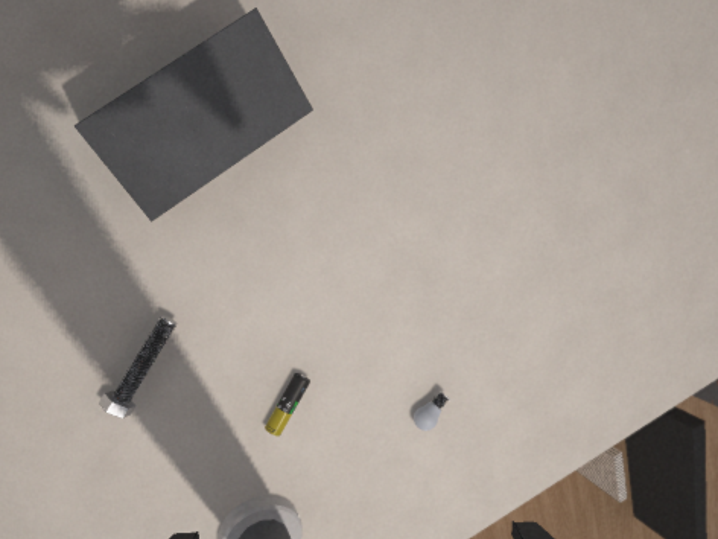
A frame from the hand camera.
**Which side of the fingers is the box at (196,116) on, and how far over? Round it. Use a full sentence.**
The side-to-side move that centers the gripper on the box is 10 cm to the left.

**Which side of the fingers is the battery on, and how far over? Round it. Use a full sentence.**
The side-to-side move that centers the gripper on the battery is 7 cm to the left.

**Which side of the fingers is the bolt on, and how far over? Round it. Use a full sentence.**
The side-to-side move that centers the gripper on the bolt is 19 cm to the left.

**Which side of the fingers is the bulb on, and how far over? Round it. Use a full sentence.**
The side-to-side move that centers the gripper on the bulb is 9 cm to the right.

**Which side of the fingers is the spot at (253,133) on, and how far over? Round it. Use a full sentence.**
The side-to-side move that centers the gripper on the spot at (253,133) is 7 cm to the left.

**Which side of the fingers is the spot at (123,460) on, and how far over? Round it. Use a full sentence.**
The side-to-side move that centers the gripper on the spot at (123,460) is 22 cm to the left.

